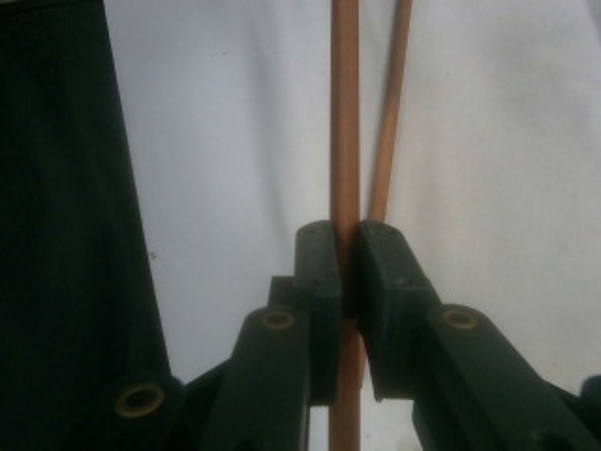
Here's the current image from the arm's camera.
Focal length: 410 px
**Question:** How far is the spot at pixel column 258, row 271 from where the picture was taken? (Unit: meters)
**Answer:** 0.171 m

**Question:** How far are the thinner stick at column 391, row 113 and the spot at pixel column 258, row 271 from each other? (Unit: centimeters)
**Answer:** 8.9 cm

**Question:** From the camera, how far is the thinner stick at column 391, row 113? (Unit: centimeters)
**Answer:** 17.6 cm

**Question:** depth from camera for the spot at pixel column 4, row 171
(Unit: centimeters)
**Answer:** 20.1 cm

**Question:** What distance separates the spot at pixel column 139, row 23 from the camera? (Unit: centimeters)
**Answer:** 18.2 cm

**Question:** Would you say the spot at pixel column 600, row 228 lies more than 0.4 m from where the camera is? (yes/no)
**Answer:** no

